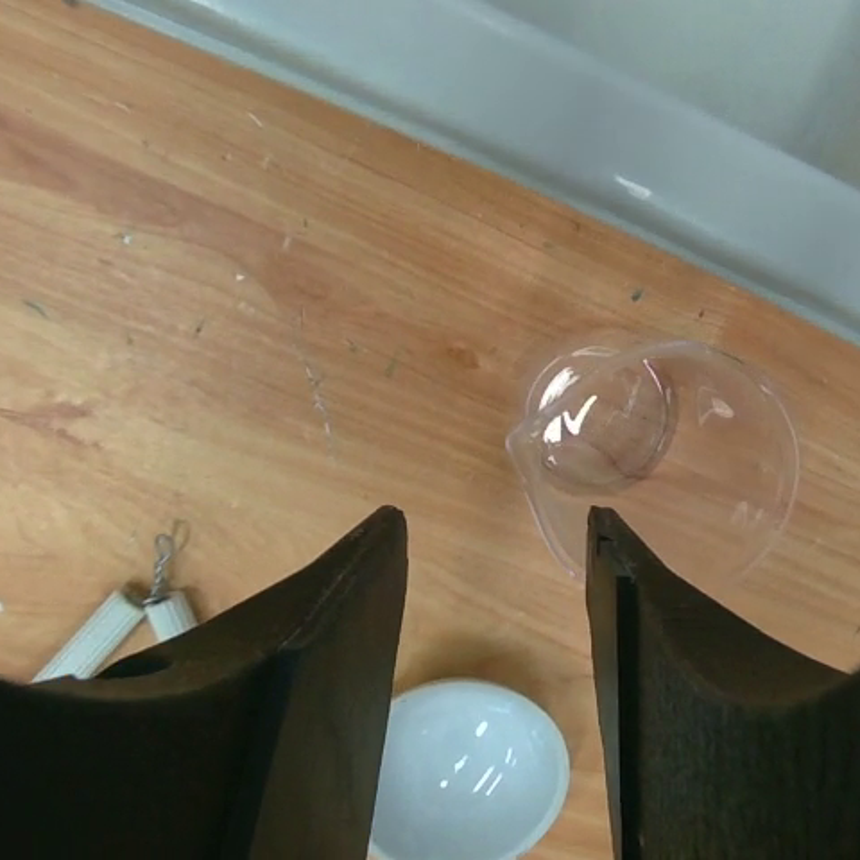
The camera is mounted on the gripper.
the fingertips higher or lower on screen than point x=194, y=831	higher
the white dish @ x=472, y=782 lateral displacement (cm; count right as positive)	-1.0
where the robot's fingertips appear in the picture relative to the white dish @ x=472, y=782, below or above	above
